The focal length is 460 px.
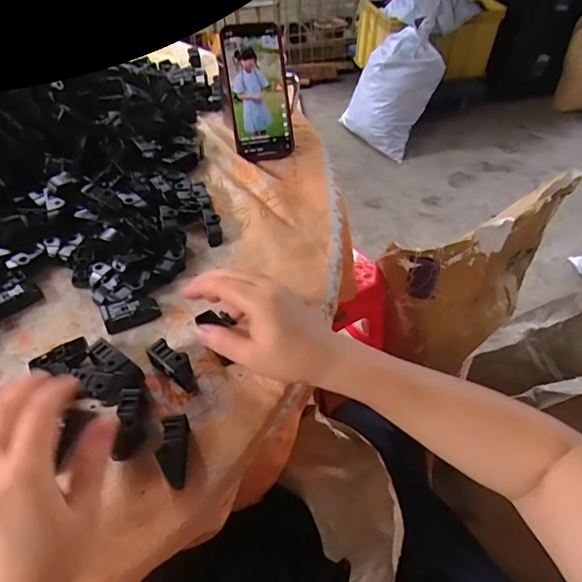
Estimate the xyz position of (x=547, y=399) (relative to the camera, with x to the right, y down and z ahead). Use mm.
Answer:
(295, 125, 529)

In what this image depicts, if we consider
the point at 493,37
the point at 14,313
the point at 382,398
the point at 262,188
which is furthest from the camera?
the point at 493,37

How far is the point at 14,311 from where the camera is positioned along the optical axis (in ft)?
1.37

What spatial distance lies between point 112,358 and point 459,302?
60.3cm

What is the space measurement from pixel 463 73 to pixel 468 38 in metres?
0.11

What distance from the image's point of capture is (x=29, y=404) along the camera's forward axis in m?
0.27

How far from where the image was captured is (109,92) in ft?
1.94

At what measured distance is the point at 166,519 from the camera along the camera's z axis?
31.1 cm

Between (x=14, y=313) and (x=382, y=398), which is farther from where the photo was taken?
(x=14, y=313)

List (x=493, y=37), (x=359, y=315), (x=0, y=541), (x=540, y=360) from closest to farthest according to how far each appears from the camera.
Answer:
1. (x=0, y=541)
2. (x=540, y=360)
3. (x=359, y=315)
4. (x=493, y=37)

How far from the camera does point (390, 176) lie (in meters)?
1.53

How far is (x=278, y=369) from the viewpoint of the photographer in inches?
13.52

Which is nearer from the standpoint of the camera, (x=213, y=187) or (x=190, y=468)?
(x=190, y=468)

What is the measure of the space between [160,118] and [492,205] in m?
1.14

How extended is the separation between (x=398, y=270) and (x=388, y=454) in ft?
1.02

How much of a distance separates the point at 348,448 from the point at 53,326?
345 mm

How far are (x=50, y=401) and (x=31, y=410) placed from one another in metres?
0.01

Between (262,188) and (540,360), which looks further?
(540,360)

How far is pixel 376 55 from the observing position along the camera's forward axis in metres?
1.46

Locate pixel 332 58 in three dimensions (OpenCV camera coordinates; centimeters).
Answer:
(16.3, -92.0, 183.4)

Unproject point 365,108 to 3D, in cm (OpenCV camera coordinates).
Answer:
(24.9, -60.4, 153.7)

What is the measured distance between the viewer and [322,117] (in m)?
1.88

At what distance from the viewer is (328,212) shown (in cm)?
51.6
